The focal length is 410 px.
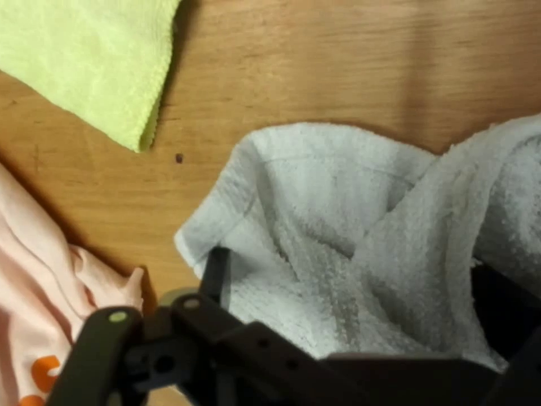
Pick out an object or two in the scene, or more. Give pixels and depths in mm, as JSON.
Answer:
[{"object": "yellow cloth", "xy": [87, 67], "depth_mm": 189}, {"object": "crumpled white towel", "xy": [386, 242], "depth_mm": 148}, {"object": "wooden bench", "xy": [307, 62], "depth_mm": 156}]

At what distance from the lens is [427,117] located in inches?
5.85

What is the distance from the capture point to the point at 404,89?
0.148m

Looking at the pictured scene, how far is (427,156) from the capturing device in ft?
0.493

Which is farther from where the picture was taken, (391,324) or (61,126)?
(61,126)

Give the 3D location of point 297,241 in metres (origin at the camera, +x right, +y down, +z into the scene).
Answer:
(0.011, 0.015, 0.166)

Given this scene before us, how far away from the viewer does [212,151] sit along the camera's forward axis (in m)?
0.187

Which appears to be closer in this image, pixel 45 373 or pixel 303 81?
pixel 303 81

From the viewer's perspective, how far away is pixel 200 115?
0.182 metres

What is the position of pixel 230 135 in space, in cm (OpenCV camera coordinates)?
(-1.8, -3.0, 18.1)

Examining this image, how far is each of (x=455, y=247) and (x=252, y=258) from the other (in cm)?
7.3

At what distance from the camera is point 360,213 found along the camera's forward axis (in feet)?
0.533

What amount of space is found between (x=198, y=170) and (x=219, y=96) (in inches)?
1.46

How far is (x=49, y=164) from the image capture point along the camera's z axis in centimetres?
22.8

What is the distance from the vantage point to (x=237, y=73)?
0.168 m

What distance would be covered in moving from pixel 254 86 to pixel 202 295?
90mm

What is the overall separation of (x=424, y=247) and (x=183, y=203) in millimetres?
115
